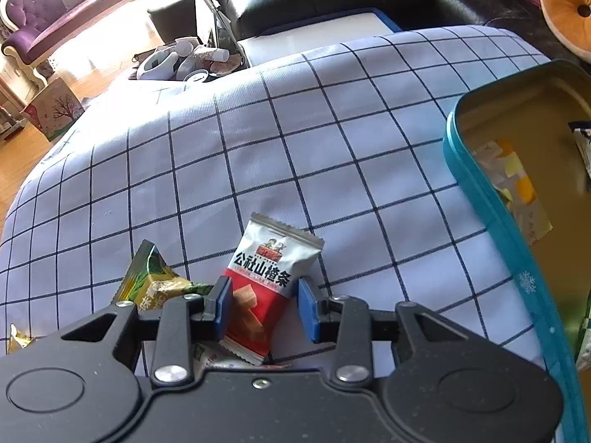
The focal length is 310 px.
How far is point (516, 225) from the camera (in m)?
0.12
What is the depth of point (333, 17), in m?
0.82
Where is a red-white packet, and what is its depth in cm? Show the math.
Position in the image: (273, 254)
Edges: (225, 270), (287, 301)
Apparent size = sqrt((287 - 225)^2 + (301 - 270)^2) = 69 px
Real size: about 3.4 cm
Distance from the camera = focal length * real size / apparent size = 310 * 3.4 / 69 = 15.3 cm
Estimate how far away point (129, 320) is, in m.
0.08
